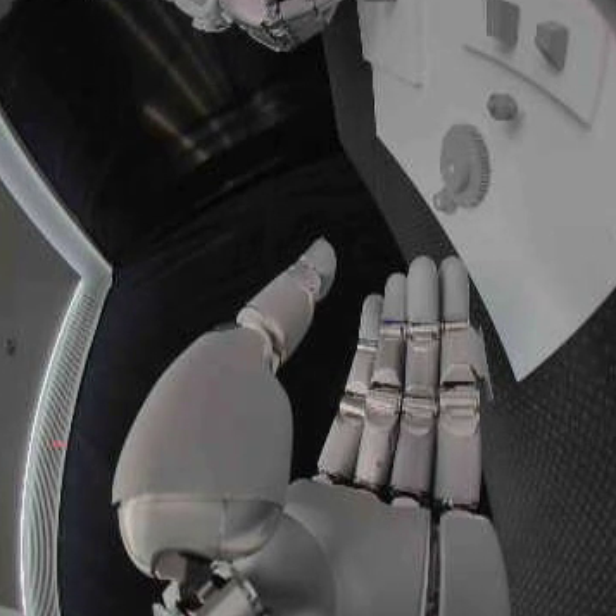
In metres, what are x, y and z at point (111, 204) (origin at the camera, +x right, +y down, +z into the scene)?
(-1.230, -0.571, 1.126)

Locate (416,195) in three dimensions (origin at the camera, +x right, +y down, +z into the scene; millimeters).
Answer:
(161, -138, 318)

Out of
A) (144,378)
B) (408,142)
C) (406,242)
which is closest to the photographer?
(408,142)

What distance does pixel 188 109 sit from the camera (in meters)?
0.967

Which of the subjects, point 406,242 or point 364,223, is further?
point 364,223

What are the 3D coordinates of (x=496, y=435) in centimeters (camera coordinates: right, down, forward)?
(23.0, 11.5, 20.9)

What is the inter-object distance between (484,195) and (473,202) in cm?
1.1

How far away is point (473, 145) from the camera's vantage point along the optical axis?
15.1 centimetres

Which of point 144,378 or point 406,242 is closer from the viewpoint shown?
point 406,242

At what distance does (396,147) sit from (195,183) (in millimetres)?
1373

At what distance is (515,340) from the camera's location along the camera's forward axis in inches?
6.31

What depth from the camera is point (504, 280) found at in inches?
6.46

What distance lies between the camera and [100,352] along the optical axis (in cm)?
112.4

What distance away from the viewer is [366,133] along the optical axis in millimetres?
448

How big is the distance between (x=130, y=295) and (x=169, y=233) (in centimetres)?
45.5

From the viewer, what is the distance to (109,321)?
1234mm

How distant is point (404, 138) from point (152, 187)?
147.9 centimetres

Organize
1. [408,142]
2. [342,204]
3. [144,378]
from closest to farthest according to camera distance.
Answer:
1. [408,142]
2. [144,378]
3. [342,204]

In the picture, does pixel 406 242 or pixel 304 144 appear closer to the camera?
pixel 406 242

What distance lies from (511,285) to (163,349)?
124.9 cm

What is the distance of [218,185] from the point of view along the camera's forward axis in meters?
1.401

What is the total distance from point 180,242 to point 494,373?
1661 mm

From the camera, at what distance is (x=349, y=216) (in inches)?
46.01
